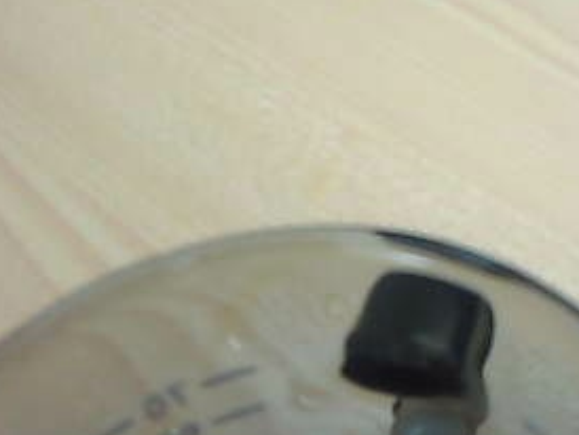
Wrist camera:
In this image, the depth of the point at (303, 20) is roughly 26.4cm.
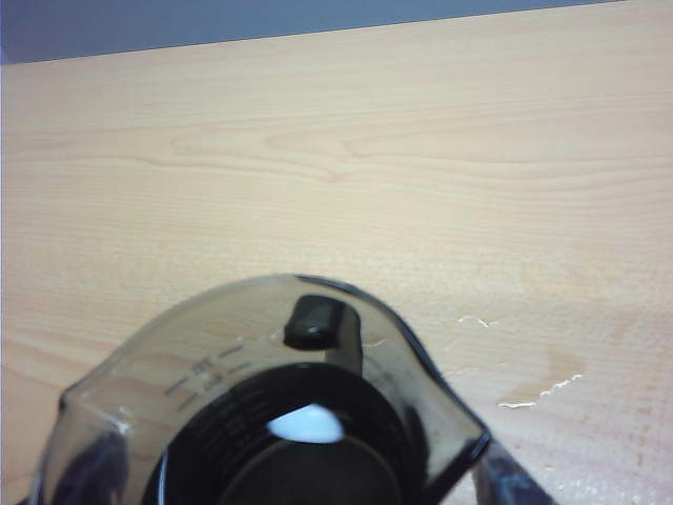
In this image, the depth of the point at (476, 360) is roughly 14.2cm.
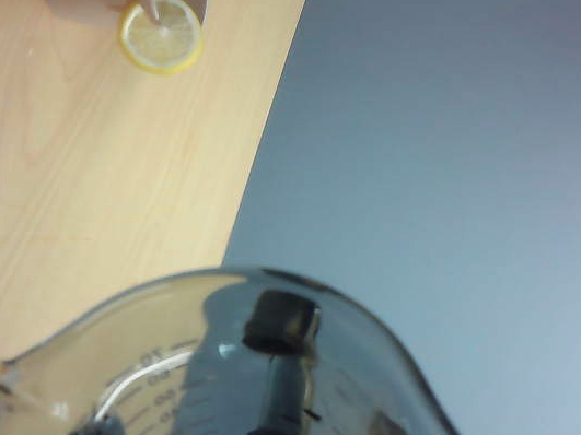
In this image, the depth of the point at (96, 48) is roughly 40.7cm.
